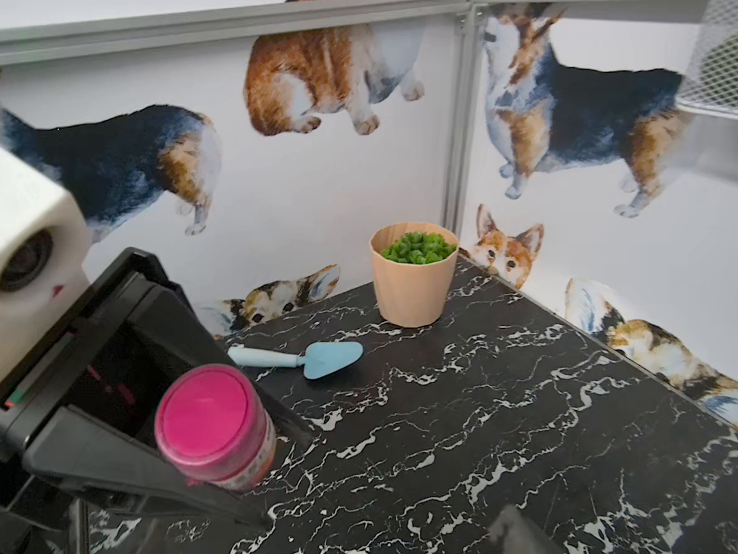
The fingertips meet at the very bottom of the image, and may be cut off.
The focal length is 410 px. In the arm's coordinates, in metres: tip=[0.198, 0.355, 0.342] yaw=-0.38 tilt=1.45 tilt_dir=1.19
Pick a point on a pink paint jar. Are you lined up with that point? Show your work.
Pink paint jar: at (215, 426)
Going straight down, the gripper lands: below the image
Gap right in the image ~ -0.035 m
Gap up in the image ~ 0.031 m
Image right, in the arm's axes = (cos(yaw), sin(yaw)) = (cos(-0.38), sin(-0.38)) = (0.929, -0.371)
Image up, in the arm's axes = (-sin(yaw), cos(yaw)) = (0.371, 0.929)
Move = gap right * image right + gap up * image up = -0.035 * (0.929, -0.371) + 0.031 * (0.371, 0.929) = (-0.021, 0.042) m
New position = tip + move = (0.198, 0.355) + (-0.021, 0.042) = (0.177, 0.397) m
Distance to move = sqrt((-0.021)**2 + 0.042**2) = 0.047 m
Lined up (within 0.02 m)? 0.047 >= 0.02, so no
